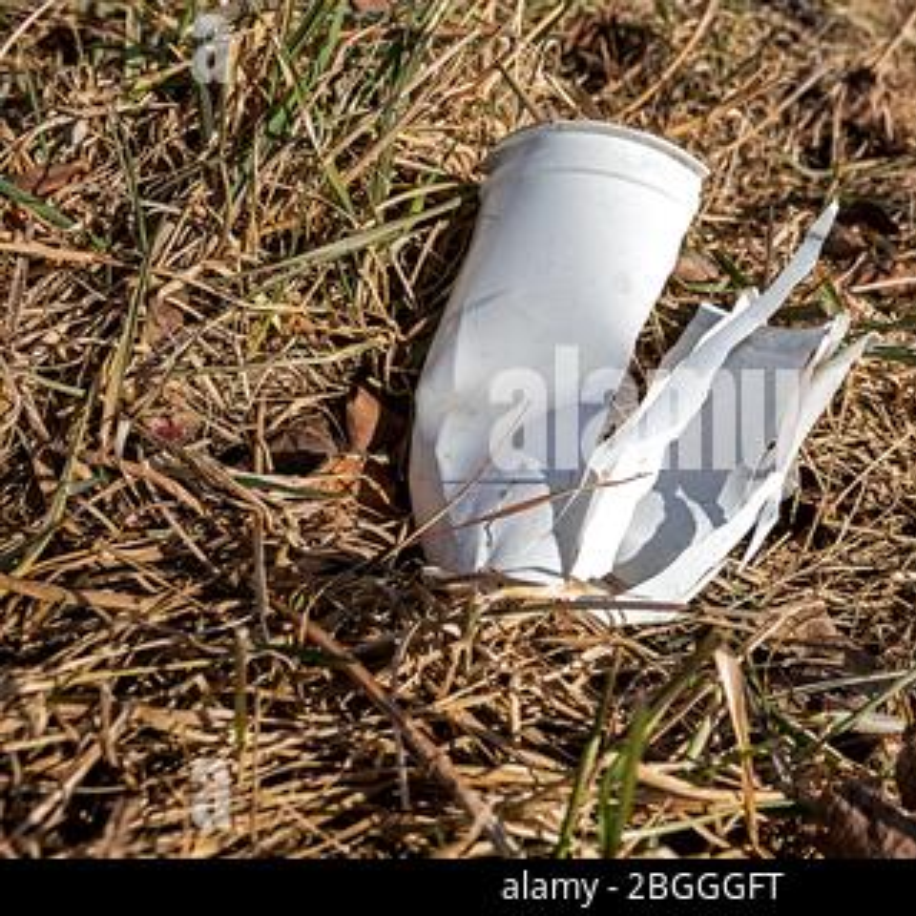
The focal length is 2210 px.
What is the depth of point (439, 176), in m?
0.743
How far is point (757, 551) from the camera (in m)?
0.708
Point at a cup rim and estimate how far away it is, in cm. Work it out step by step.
Pixel: (596, 130)
Opposite edges: (493, 147), (708, 170)
Apparent size = sqrt((708 - 493)^2 + (170 - 147)^2) = 216 px
Physical size: about 6.8 cm
Distance = focal length * physical size / apparent size = 2210 * 6.8 / 216 = 69.6 cm
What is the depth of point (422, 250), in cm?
73.6
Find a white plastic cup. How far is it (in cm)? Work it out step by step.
Pixel: (542, 339)
Opposite edges: (462, 568), (616, 127)
Apparent size = sqrt((616 - 462)^2 + (568 - 127)^2) = 467 px
Physical size: about 14.4 cm
Distance = focal length * physical size / apparent size = 2210 * 14.4 / 467 = 68.1 cm
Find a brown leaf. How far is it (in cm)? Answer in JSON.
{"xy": [877, 828], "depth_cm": 60.7}
